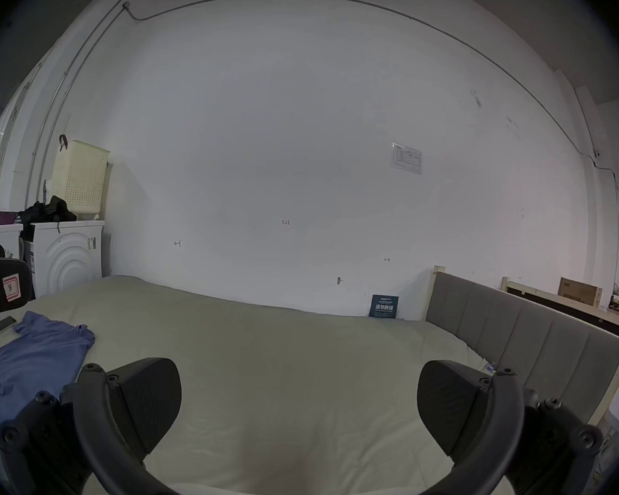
How much farther from the camera is the spot at (314, 79) than the spot at (207, 427) (cm)? No need to be exact.
81 centimeters
How much farther from the camera is the spot at (411, 108) than the spot at (381, 344) (cm)? No need to be exact.
34 centimeters
How much farther from the camera is the spot at (146, 136) than the spot at (264, 323) (cm)? No need to be exact.
16 centimeters
